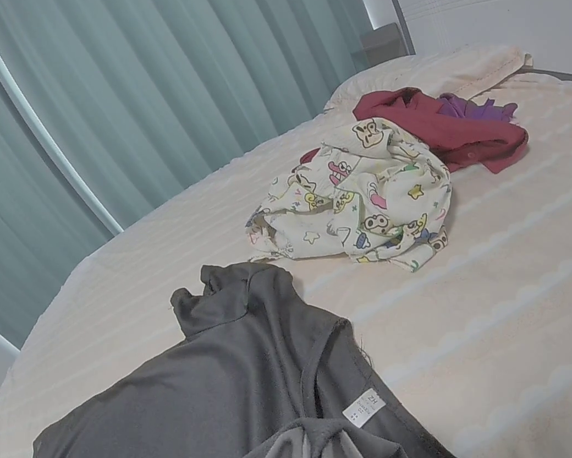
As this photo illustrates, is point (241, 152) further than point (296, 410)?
Yes

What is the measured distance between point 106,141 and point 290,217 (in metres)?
1.438

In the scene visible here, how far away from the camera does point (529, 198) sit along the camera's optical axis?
29.2 centimetres

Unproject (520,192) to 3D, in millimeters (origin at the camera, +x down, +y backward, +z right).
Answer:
(-60, -308, 304)

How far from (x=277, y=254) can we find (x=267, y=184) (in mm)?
374

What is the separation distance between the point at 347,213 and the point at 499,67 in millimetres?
738

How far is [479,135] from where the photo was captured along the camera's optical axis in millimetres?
368

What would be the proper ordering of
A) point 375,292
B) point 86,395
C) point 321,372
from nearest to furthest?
point 321,372, point 375,292, point 86,395

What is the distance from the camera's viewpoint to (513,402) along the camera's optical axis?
14.1 centimetres

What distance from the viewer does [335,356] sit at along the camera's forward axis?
9.65 inches

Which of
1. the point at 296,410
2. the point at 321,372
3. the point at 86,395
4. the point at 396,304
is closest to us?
the point at 296,410

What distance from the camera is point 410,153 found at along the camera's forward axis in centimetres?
36.7

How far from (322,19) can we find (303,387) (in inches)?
68.55

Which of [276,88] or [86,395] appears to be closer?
[86,395]

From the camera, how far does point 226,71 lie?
1385 mm

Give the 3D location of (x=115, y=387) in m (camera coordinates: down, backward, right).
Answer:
(0.224, -0.349, -0.262)

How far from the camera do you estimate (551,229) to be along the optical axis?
0.240 metres

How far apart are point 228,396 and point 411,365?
0.184 m

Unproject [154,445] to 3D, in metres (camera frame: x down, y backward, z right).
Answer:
(0.231, -0.244, -0.152)

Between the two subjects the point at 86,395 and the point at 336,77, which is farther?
the point at 336,77

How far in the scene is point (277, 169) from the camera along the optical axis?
82.3cm

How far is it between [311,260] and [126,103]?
1.457 meters

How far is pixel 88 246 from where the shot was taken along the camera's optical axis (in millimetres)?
1594
